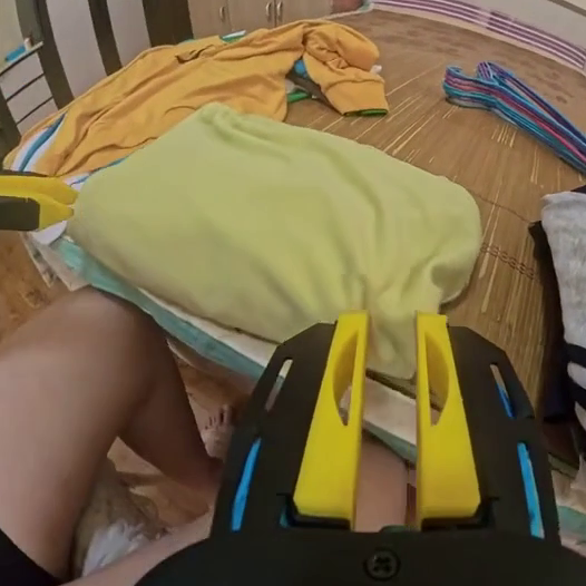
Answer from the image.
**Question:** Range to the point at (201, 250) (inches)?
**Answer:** 9.0 inches.

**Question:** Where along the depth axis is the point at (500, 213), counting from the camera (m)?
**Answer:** 0.313 metres.

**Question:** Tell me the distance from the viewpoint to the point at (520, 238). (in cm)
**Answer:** 28.8 centimetres.

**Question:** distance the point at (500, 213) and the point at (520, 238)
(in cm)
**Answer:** 4.4 centimetres.

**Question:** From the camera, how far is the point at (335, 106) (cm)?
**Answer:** 46.8 centimetres.

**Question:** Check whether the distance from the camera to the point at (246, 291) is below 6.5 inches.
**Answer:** Nope.

